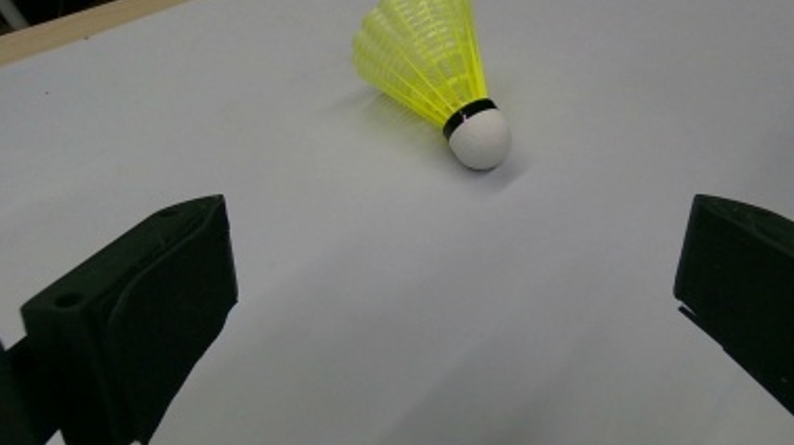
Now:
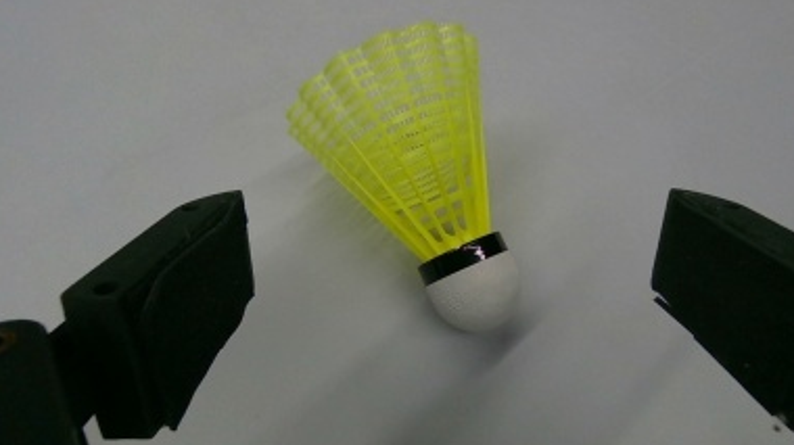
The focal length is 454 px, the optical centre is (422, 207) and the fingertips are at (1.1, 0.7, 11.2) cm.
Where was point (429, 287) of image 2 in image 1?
[450, 139]
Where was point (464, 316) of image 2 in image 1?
[471, 152]
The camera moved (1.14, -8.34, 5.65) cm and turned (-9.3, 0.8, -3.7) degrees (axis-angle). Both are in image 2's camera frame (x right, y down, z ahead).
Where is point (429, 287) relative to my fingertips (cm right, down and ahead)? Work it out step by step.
In image 1: (450, 139)
Lens distortion: small
With the camera's turn undone = (450, 139) rotated by (9.3, -0.8, 3.7) degrees = (452, 63)
Shift in y = 63 − 287 = -224 px
Pixels from centre = 63 − 207 = -144 px
Depth = (focal length × move down − pixels from centre × move ahead) ÷ shift = (454 × (-8.34) − (-144) × 5.65) ÷ (-224) = (-3786.36 − (-813.6)) ÷ (-224) = -2972.76 ÷ (-224) = 13.3 cm
Right of the camera = (x − centre x) × depth ÷ focal length = (429 − 422) × 13.3 ÷ 454 = 0.2 cm
Down from the camera = (y − centre y) × depth ÷ focal length = (287 − 207) × 13.3 ÷ 454 = 2.3 cm
Offset = (right, down, depth) − fingertips = (0.2, 2.3, 13.3) − (1.1, 0.7, 11.2) = (-0.9, 1.6, 2.1) cm
Would the fingertips close on that exact spot? no
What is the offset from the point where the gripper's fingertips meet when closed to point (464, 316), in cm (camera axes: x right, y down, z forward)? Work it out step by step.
In image 1: (471, 152)
Lens distortion: small
With the camera's turn undone = (471, 152) rotated by (9.3, -0.8, 3.7) degrees = (472, 78)
Shift in y = 78 − 316 = -238 px
Pixels from centre = 78 − 207 = -129 px
Depth = (focal length × move down − pixels from centre × move ahead) ÷ shift = (454 × (-8.34) − (-129) × 5.65) ÷ (-238) = (-3786.36 − (-728.85)) ÷ (-238) = -3057.51 ÷ (-238) = 12.8 cm
Right of the camera = (x − centre x) × depth ÷ focal length = (464 − 422) × 12.8 ÷ 454 = 1.2 cm
Down from the camera = (y − centre y) × depth ÷ focal length = (316 − 207) × 12.8 ÷ 454 = 3.1 cm
Offset = (right, down, depth) − fingertips = (1.2, 3.1, 12.8) − (1.1, 0.7, 11.2) = (0.1, 2.4, 1.6) cm
Would the fingertips close on that exact spot? no
